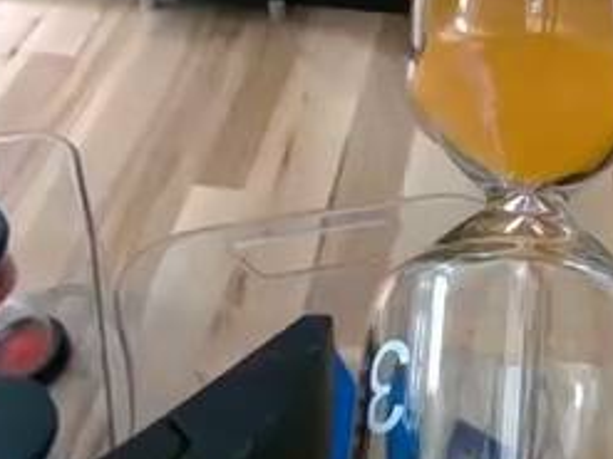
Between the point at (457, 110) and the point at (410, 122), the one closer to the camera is the point at (457, 110).
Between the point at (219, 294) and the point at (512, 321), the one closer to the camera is the point at (512, 321).
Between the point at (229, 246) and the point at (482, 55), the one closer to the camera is the point at (482, 55).
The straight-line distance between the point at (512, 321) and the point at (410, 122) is 48cm.
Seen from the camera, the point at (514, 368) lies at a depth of 8cm.
